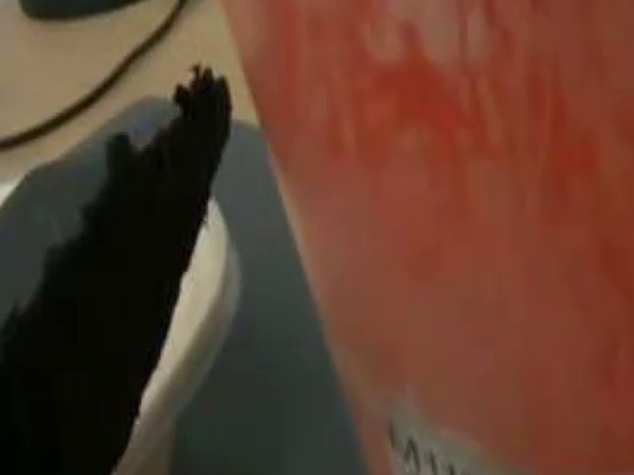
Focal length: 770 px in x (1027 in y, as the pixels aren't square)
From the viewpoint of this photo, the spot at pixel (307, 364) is 11.4 inches away.
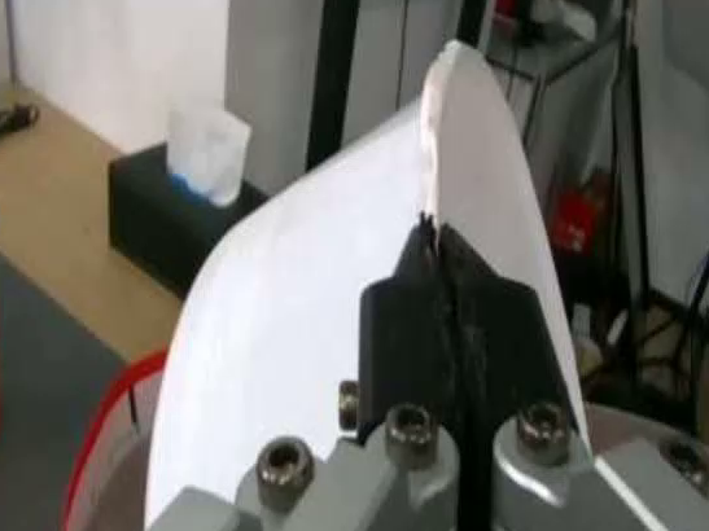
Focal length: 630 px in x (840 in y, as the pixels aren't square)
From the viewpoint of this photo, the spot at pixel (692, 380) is 80.5 inches away.
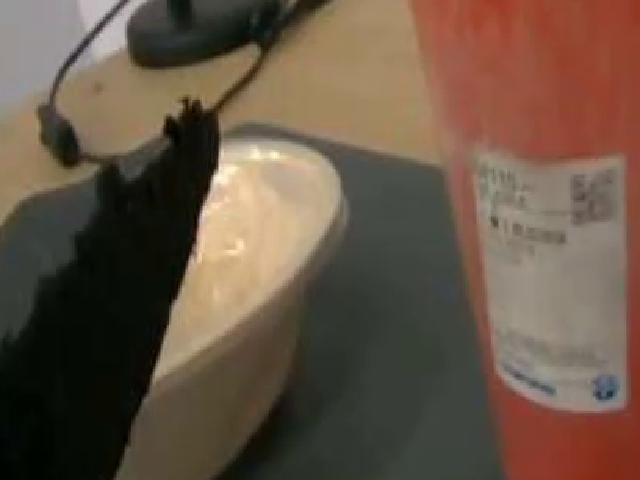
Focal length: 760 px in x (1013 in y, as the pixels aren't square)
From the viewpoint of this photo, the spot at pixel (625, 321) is 7.2 inches away.
